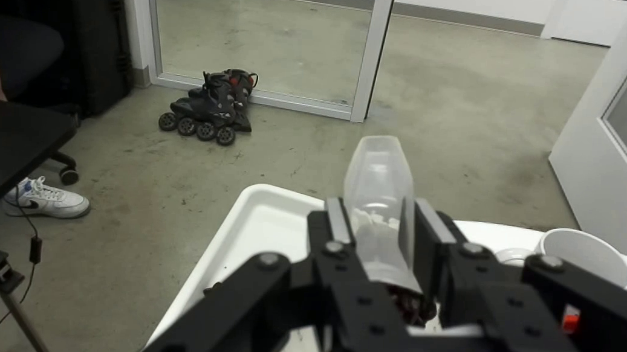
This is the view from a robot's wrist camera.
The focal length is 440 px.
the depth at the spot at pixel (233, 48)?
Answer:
2751 millimetres
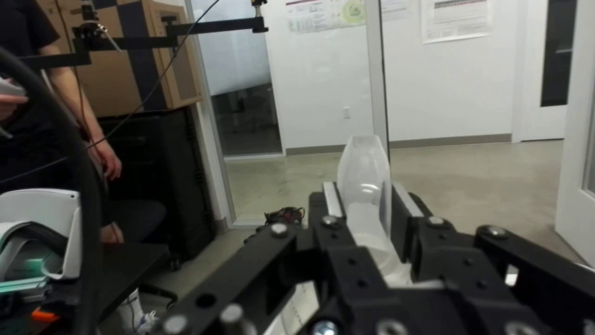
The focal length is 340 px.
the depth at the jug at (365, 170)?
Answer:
173 millimetres
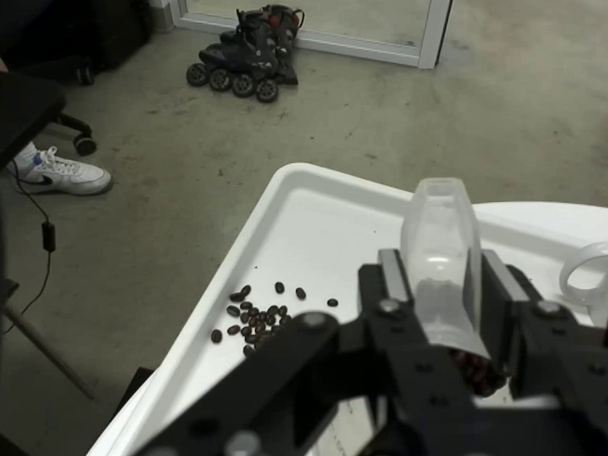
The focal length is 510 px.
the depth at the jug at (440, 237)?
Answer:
173 millimetres
